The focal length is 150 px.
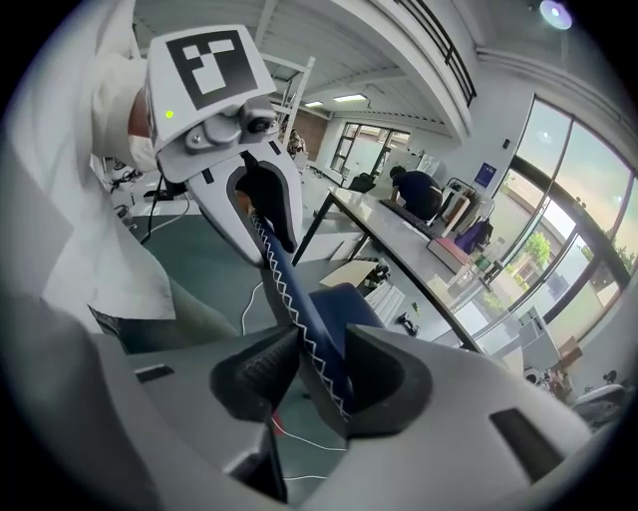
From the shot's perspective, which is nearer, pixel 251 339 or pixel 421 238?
pixel 251 339

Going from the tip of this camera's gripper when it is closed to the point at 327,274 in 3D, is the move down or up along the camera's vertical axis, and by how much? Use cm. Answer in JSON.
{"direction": "down", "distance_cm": 16.4}

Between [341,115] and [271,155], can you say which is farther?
[341,115]

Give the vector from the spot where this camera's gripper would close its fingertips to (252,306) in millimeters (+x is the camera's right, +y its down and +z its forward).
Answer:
(-436, 312, 802)

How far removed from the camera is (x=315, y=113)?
500.8 cm

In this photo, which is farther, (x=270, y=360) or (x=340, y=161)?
(x=340, y=161)

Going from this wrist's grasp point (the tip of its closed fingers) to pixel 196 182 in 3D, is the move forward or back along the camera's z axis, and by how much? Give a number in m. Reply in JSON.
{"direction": "back", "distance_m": 0.021}

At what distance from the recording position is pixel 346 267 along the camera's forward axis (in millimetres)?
1434

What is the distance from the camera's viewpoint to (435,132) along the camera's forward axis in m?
2.588

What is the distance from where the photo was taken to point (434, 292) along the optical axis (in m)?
0.343

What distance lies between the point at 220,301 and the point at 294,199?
101.3 centimetres

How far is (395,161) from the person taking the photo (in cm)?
326.2

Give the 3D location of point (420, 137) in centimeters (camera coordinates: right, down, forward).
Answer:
(260.2, -296.9, 293.6)

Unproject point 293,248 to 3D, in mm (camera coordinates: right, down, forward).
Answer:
(-28, -3, 157)

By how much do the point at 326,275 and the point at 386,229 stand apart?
86.7 cm

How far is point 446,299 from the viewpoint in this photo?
0.336 metres

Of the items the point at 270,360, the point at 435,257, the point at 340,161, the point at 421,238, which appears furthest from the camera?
the point at 340,161

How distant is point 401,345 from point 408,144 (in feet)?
16.231

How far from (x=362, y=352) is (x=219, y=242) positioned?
149.4 cm

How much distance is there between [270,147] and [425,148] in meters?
4.610

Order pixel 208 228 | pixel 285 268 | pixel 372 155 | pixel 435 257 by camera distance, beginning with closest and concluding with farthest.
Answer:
pixel 285 268, pixel 435 257, pixel 208 228, pixel 372 155

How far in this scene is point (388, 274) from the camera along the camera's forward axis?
4.673 feet

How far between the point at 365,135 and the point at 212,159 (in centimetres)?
629.7

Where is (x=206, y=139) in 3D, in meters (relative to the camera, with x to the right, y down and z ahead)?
(-0.078, -0.078, 0.075)

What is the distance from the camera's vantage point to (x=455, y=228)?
239.9 cm

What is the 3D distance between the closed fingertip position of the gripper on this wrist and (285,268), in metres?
0.047

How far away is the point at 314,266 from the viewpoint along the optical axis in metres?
1.394
